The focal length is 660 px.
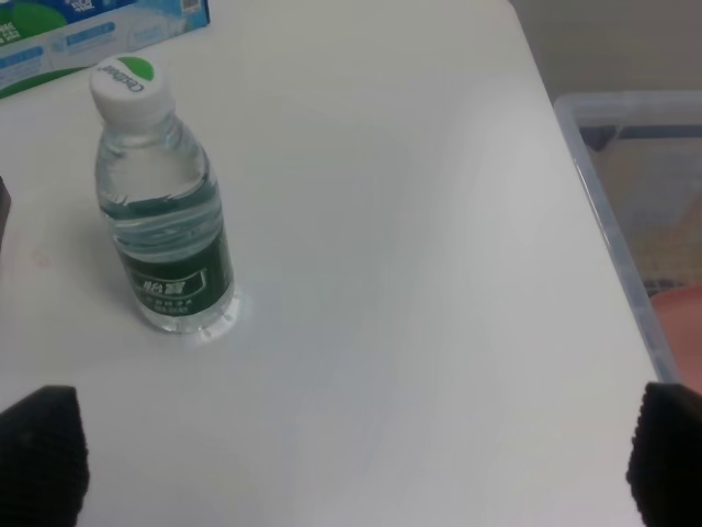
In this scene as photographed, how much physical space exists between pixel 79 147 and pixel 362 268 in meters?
0.244

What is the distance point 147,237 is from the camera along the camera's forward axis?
33.4 cm

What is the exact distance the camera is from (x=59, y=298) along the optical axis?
1.425ft

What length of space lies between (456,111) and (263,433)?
1.035 ft

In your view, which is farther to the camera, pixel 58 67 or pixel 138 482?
pixel 58 67

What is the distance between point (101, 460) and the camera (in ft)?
1.223

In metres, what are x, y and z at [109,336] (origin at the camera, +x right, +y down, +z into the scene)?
(-0.151, 0.043, 0.419)

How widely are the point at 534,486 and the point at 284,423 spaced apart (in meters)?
0.145

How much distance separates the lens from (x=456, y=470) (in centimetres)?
37.5

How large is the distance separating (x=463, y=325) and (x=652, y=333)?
124 mm

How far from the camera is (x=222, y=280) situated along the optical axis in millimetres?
398

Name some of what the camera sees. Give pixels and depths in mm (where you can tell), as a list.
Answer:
- water bottle [162,209]
- plastic bin [636,209]: 694 mm

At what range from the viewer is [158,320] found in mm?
405

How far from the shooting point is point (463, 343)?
16.66 inches

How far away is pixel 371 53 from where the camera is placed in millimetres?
596

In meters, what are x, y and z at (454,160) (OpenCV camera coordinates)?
(0.083, -0.084, 0.520)

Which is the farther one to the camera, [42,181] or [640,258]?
[640,258]
